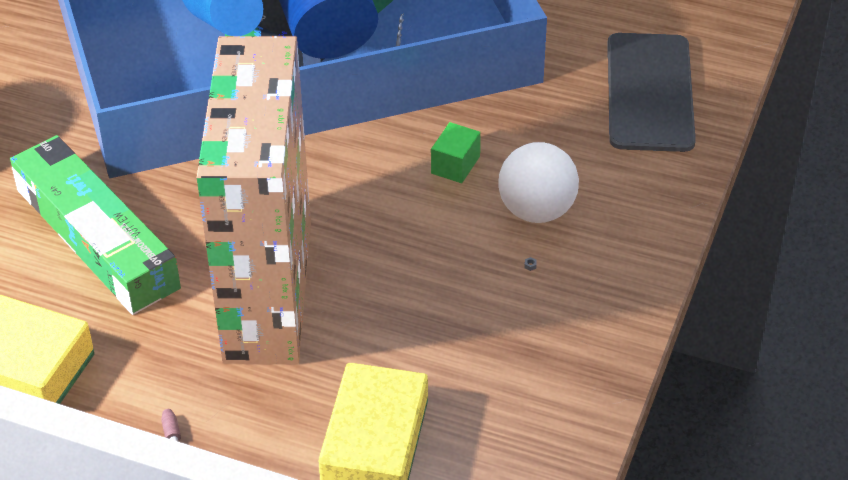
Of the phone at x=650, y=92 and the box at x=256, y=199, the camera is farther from the phone.
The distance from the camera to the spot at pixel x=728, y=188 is 4.8 feet.
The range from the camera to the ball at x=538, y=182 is 4.6 feet.
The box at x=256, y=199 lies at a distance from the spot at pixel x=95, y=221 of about 0.8 feet.
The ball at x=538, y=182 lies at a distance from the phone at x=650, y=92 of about 0.7 feet.
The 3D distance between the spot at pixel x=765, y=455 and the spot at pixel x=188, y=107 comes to 3.8 feet.
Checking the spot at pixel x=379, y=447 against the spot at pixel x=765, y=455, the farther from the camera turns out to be the spot at pixel x=765, y=455.
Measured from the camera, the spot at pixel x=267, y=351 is 4.3 feet away.
